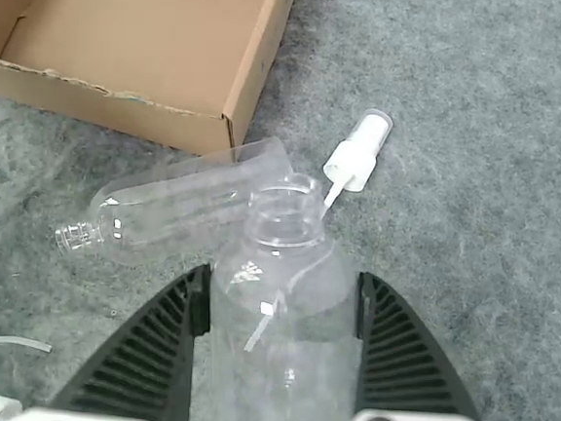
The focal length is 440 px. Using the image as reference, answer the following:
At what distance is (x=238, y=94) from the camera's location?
19.9 centimetres

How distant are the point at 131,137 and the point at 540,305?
23.7 centimetres

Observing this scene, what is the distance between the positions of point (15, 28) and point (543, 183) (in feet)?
1.052

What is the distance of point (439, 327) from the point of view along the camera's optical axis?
0.731ft

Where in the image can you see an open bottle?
(283, 242)

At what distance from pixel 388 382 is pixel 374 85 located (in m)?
0.209

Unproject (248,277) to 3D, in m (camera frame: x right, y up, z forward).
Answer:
(-0.009, -0.019, 0.127)

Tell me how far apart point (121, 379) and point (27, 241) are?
0.177 meters

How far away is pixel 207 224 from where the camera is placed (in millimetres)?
222

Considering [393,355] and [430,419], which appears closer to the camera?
[430,419]

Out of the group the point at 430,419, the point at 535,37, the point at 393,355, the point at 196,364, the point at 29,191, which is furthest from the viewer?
the point at 535,37

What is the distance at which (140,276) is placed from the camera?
22.8 centimetres

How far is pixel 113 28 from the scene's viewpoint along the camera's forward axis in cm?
27.3

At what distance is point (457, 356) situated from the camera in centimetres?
21.9

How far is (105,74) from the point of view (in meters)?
0.262

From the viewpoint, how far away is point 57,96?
22.5 cm

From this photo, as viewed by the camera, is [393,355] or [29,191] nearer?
[393,355]

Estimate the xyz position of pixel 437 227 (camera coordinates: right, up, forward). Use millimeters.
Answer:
(85, -9, 237)
